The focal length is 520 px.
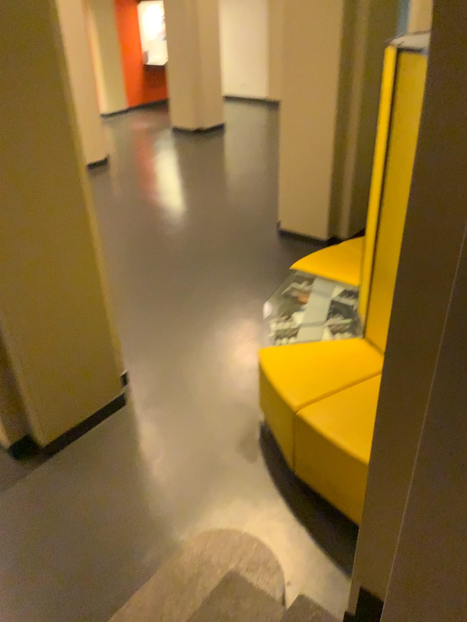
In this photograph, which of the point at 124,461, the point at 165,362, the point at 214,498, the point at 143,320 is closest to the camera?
the point at 214,498

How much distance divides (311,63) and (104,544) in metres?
3.78

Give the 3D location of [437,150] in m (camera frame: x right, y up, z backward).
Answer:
(0.33, 0.24, -0.82)

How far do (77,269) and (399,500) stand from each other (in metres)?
1.96

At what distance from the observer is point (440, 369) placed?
853mm

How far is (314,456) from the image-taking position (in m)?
2.33

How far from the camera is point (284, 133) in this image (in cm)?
463

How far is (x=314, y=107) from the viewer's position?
438 centimetres

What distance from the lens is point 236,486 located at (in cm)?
266

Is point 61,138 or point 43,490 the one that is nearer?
point 61,138

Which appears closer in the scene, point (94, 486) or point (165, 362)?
point (94, 486)

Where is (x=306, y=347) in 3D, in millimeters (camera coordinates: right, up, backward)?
(396, -231, -2779)

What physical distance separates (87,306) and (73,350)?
245mm

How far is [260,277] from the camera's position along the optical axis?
4625 millimetres

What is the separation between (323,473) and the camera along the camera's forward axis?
2316 mm

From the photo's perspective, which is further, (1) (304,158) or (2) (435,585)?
(1) (304,158)

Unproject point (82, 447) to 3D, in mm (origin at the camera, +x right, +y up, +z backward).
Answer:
(-843, -805, -2924)

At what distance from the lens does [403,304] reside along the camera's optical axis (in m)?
0.96

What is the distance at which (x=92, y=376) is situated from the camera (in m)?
2.93

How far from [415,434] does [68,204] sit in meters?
2.00

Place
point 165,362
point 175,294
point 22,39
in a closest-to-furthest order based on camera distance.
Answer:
point 22,39
point 165,362
point 175,294

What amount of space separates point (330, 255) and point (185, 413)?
1607 millimetres

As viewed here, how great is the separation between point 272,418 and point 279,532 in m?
0.54
